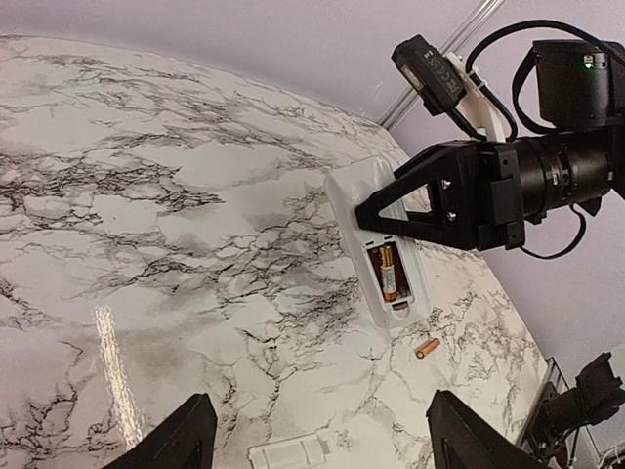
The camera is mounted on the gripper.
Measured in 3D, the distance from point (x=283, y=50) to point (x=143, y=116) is 362 mm.
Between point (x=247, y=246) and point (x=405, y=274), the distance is 140 mm.
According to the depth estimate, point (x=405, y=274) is 236 mm from the camera.
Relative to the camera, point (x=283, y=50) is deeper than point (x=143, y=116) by 248 mm.
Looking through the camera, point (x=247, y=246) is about 291 mm away.
